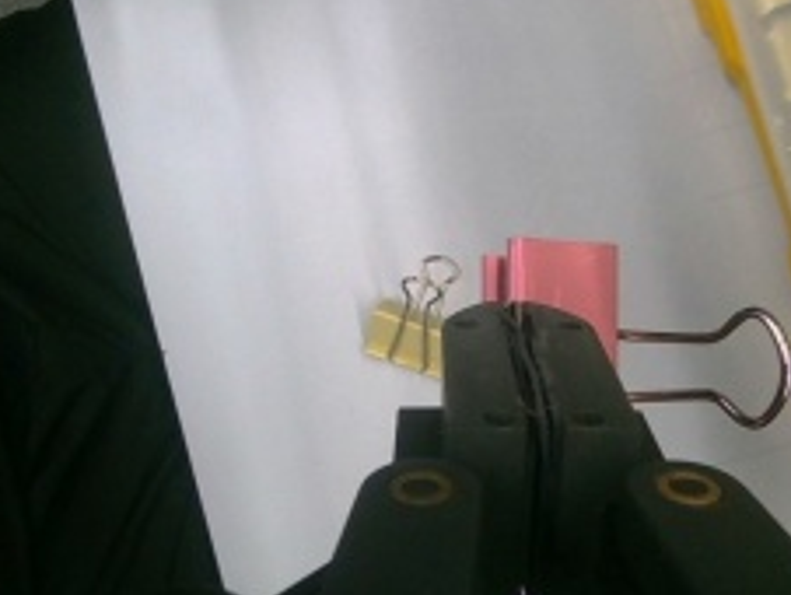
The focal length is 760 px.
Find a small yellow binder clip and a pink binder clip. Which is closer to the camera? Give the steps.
Small yellow binder clip: pixel (404, 337), depth ≈ 35.1 cm
Pink binder clip: pixel (558, 271), depth ≈ 14.8 cm
Comparison: 14.8 < 35.1
Closer to the camera: pink binder clip
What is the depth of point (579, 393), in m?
0.09
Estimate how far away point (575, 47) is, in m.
0.36
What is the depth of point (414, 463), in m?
0.08
